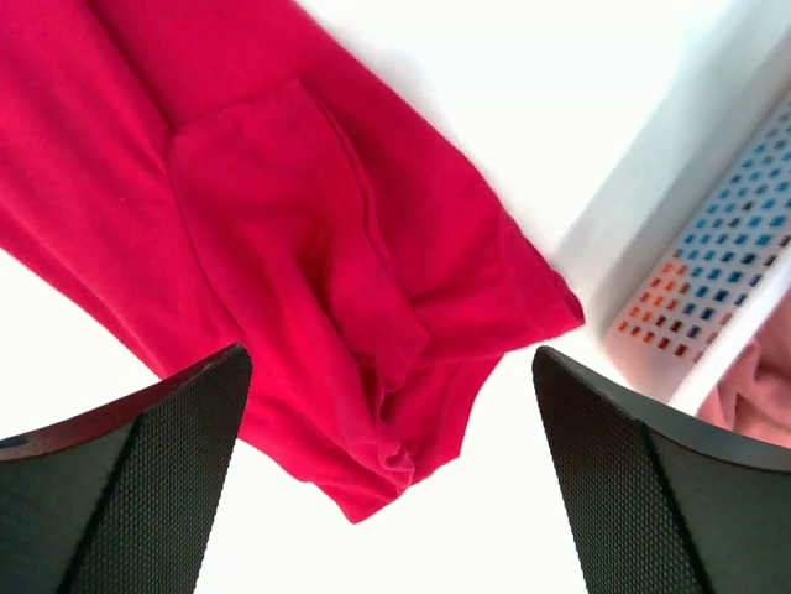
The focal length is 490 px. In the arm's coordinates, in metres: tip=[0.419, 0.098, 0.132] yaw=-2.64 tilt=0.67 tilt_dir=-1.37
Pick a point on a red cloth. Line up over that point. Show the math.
Red cloth: pixel (215, 180)
Where the gripper would land: (346, 285)
Offset right in the image ≈ -0.060 m
Offset up in the image ≈ 0.051 m
Image right, in the arm's axes = (cos(yaw), sin(yaw)) = (cos(-2.64), sin(-2.64)) = (-0.877, -0.481)
Image up, in the arm's axes = (-sin(yaw), cos(yaw)) = (0.481, -0.877)
Move = offset right · image right + offset up · image up = -0.060 · (-0.877, -0.481) + 0.051 · (0.481, -0.877) = (0.077, -0.016) m
Goal = tip + move = (0.419, 0.098) + (0.077, -0.016) = (0.496, 0.082) m
Length of the move = √(0.077² + (-0.016)²) = 0.079 m
Already lined up (within 0.02 m)? 0.079 ≥ 0.02, so no
